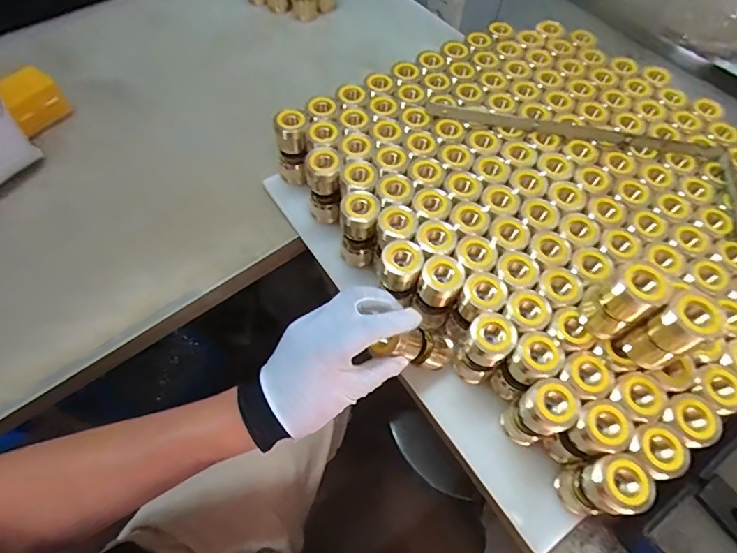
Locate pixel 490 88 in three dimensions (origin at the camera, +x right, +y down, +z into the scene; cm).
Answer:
(15.4, -23.6, 56.0)

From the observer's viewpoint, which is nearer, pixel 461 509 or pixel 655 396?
pixel 655 396

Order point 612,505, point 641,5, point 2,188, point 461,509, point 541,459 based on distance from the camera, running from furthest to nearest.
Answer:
point 461,509
point 641,5
point 2,188
point 541,459
point 612,505

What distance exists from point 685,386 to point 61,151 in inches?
29.87

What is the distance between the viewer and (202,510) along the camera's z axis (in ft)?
1.723

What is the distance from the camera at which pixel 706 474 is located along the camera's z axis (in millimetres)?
387

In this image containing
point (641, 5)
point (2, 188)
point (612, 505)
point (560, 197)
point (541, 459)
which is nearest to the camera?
point (612, 505)

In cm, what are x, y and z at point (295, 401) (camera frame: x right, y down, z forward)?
(-6.0, 10.2, 36.6)

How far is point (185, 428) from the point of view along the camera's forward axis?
366 millimetres

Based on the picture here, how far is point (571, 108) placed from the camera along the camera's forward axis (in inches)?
21.45

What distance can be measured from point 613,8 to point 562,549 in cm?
76.3

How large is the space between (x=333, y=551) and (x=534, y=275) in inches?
29.58

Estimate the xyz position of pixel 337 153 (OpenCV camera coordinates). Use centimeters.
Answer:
(-3.4, -13.4, 48.9)

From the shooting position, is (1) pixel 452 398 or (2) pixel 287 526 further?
(2) pixel 287 526

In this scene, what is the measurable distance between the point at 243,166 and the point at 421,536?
0.880 m

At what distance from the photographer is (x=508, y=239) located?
454 mm

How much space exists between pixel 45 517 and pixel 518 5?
98.0 centimetres

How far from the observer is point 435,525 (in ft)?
3.383

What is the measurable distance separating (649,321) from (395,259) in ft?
0.723

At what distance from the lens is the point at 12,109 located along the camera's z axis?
54.2 centimetres

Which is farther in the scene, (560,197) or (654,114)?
(654,114)

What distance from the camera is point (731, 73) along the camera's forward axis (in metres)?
0.611

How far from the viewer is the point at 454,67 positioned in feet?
1.891
